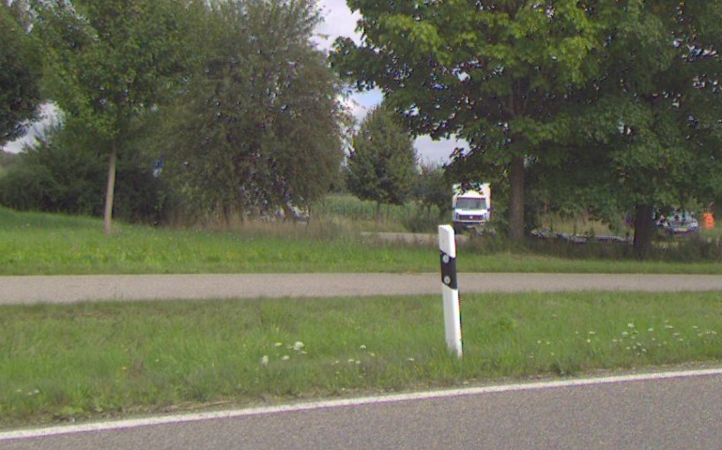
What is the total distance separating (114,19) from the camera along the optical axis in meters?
19.2

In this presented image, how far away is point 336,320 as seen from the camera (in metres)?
9.23

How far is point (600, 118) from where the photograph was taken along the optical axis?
16798 mm

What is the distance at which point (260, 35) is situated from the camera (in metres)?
29.0

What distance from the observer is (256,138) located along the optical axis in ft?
92.4

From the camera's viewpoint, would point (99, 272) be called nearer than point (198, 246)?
Yes

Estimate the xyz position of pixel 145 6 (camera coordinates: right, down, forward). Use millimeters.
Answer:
(-4827, -4693, 20193)

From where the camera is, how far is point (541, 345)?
7.28 metres

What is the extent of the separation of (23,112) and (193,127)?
562 cm

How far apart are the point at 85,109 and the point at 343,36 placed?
558 centimetres

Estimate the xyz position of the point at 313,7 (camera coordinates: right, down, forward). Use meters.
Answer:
(-1.59, -6.87, 29.99)

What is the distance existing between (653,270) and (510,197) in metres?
4.47

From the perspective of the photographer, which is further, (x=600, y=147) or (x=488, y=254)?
(x=600, y=147)

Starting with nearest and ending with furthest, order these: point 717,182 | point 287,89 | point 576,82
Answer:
point 717,182 < point 576,82 < point 287,89

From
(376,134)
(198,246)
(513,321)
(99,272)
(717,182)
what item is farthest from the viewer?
(376,134)

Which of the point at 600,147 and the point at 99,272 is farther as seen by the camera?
the point at 600,147

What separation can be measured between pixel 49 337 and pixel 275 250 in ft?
22.7

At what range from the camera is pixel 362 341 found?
7.76 m

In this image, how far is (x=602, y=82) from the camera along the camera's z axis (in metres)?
18.4

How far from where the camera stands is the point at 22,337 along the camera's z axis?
760 centimetres

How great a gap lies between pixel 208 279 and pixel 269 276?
3.21 feet

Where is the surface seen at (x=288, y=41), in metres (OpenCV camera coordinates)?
(-2.33, -5.65, 29.35)

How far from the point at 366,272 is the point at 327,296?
8.70 feet
